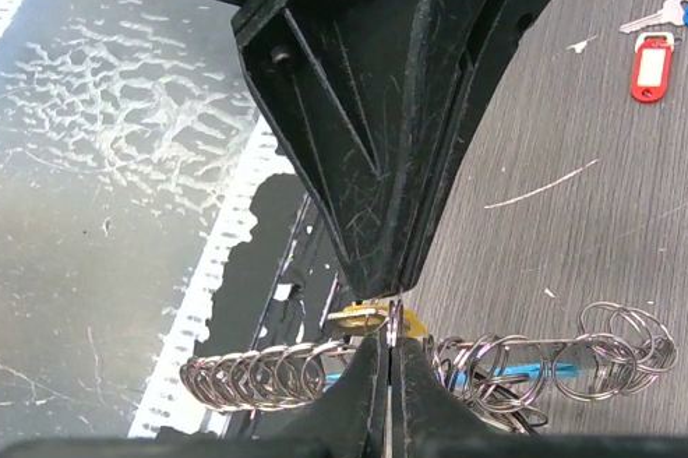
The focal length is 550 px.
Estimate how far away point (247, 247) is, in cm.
39.5
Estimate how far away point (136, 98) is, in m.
0.474
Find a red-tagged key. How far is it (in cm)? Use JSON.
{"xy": [652, 45], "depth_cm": 37.5}
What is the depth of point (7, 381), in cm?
40.0
